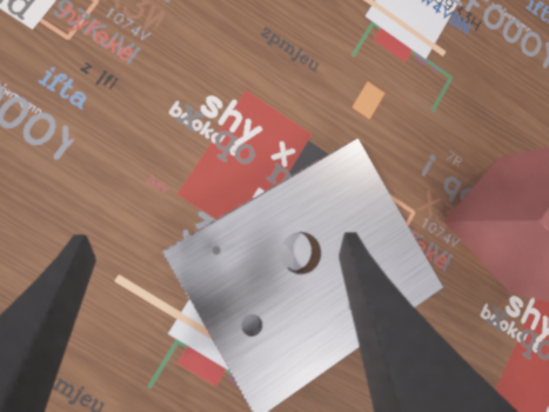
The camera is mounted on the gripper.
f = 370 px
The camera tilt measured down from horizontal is 77°.
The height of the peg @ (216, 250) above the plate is 18 mm.
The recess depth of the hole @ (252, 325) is 10 mm.
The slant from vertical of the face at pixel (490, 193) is 0°.
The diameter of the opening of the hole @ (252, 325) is 11 mm.
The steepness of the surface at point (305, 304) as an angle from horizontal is 0°.
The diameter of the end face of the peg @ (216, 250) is 4 mm.
